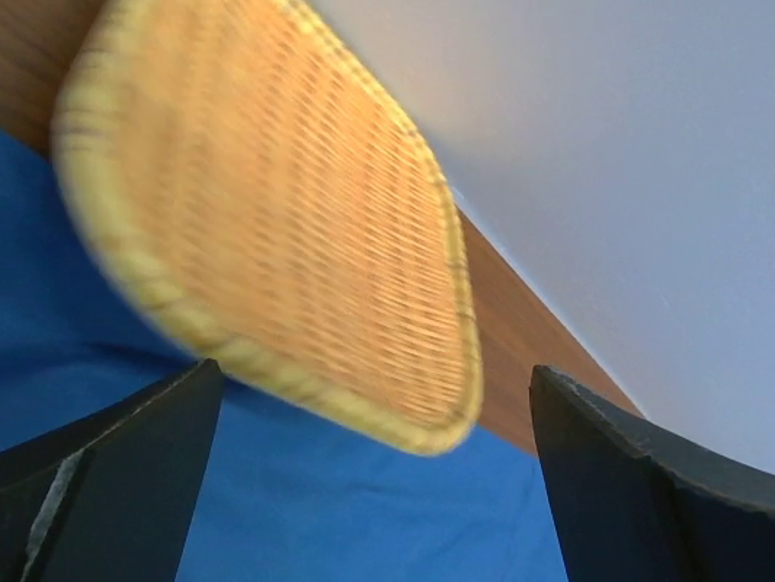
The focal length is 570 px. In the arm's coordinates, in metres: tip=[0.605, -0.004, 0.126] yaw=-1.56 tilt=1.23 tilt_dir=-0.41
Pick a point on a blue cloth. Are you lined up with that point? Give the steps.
Blue cloth: at (323, 527)
Going straight down, the gripper lands at: (180, 382)
Error right in the image ≈ 0.077 m
Error up in the image ≈ -0.065 m
Image right, in the arm's axes = (cos(yaw), sin(yaw)) = (cos(-1.56), sin(-1.56)) = (0.011, -1.000)
Image up, in the arm's axes = (-sin(yaw), cos(yaw)) = (1.000, 0.011)
Move = error right × image right + error up × image up = 0.077 × (0.011, -1.000) + (-0.065) × (1.000, 0.011) = (-0.064, -0.078) m
Target = tip + move = (0.605, -0.004) + (-0.064, -0.078) = (0.541, -0.082) m
Length of the move = √((-0.064)² + (-0.078)²) = 0.101 m
Lined up (within 0.02 m)? 0.101 ≥ 0.02, so no
